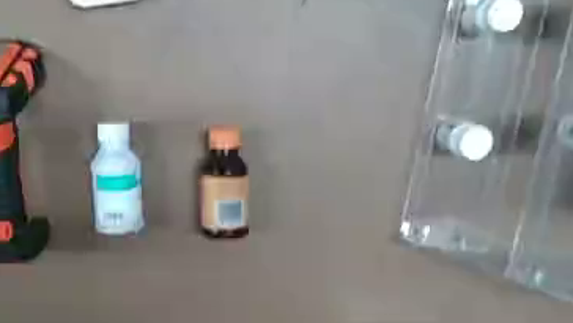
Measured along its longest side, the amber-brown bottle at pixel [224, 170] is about 0.099 m.
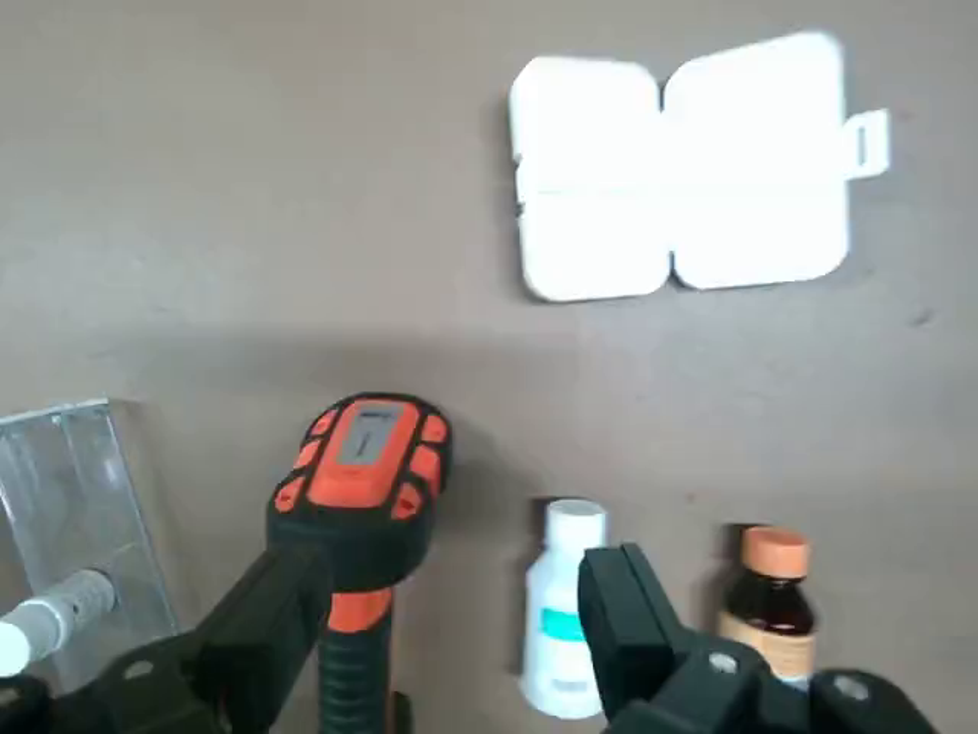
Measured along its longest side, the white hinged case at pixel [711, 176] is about 0.163 m.
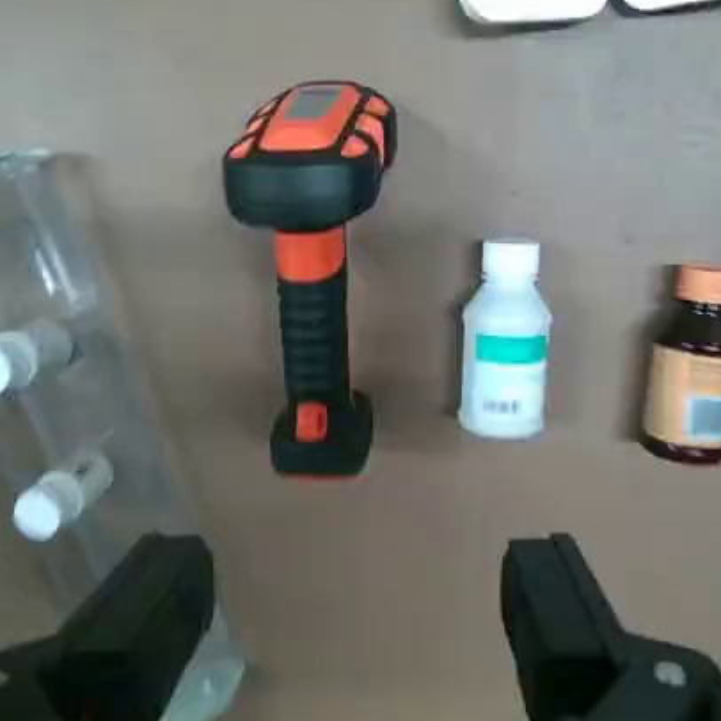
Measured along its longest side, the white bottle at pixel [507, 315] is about 0.100 m.
